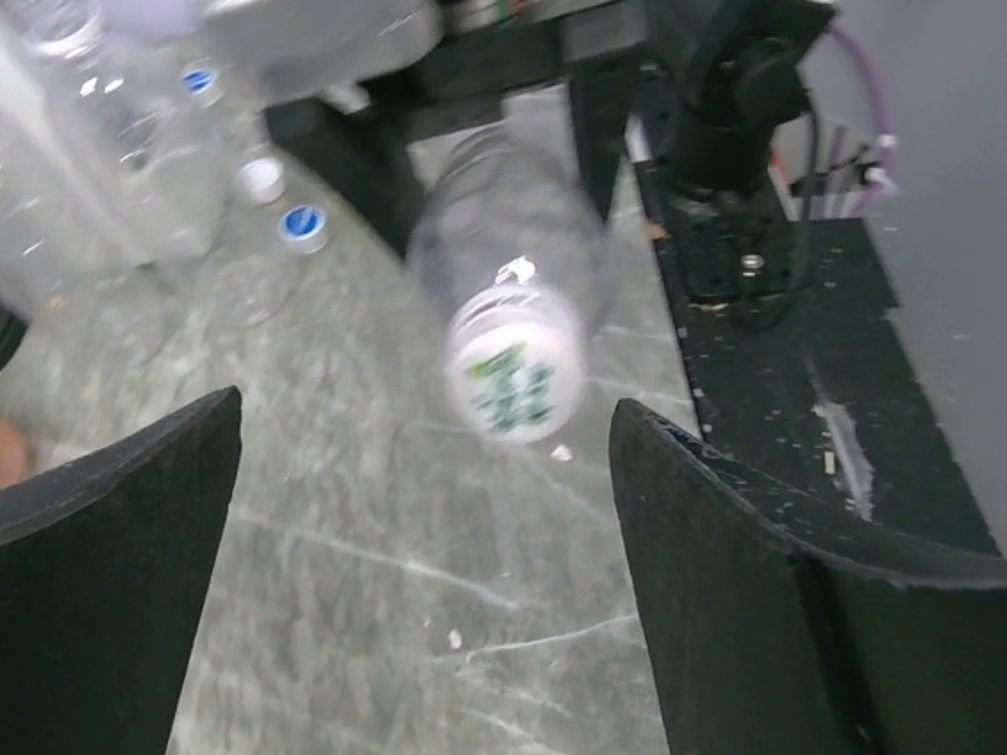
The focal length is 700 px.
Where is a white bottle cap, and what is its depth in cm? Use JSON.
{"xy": [302, 227], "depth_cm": 45.6}
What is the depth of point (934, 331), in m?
0.375
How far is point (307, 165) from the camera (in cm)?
20.1
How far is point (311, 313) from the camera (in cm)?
43.5
